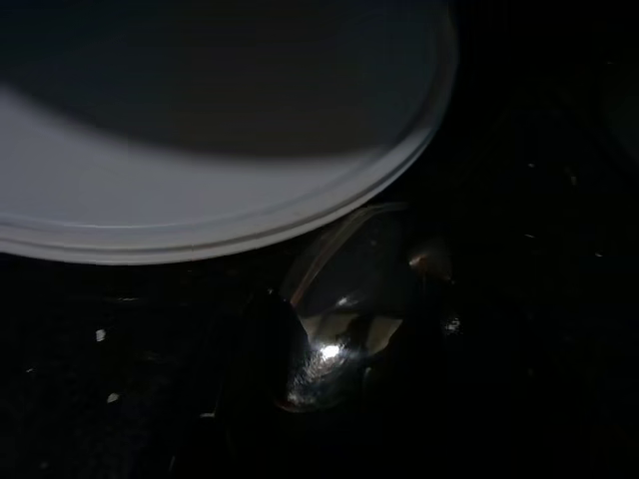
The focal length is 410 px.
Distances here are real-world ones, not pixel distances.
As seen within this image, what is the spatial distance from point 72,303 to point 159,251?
2.8 cm

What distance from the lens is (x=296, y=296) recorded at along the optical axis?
9.7cm

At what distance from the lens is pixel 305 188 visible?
11.2cm

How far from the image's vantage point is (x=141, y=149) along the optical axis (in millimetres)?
120

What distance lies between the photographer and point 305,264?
0.330 feet

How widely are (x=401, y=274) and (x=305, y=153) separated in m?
0.05

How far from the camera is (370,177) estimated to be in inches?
4.45

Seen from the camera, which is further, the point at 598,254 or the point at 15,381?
the point at 598,254

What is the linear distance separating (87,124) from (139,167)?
0.03 meters

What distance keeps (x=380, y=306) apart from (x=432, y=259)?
0.061 feet

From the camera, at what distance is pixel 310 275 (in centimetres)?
9.9

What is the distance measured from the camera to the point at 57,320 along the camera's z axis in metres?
0.10

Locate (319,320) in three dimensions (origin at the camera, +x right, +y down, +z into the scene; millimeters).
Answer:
(-1, 19, 94)

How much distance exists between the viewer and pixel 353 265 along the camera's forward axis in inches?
3.89

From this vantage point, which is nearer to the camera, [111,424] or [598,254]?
[111,424]

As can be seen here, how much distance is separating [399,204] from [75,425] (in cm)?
9.4

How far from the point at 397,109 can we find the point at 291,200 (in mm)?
57

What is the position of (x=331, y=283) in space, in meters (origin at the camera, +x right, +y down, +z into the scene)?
(0.002, 0.011, 0.097)

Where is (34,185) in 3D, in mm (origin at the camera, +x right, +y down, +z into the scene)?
(-82, -15, 113)

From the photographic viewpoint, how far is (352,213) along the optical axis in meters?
0.11
